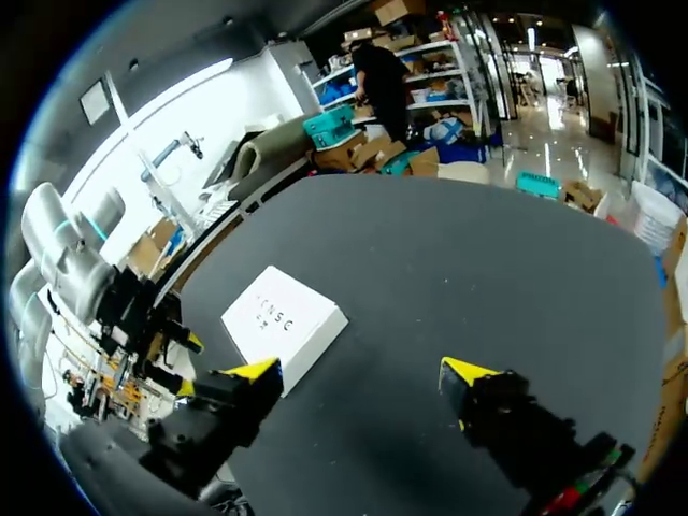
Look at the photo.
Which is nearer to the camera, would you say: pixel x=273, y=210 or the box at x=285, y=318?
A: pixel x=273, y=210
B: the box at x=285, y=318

B

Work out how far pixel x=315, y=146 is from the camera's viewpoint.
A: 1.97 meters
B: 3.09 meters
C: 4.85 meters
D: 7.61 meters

A

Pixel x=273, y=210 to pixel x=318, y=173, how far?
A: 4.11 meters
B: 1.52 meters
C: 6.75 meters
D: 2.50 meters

B

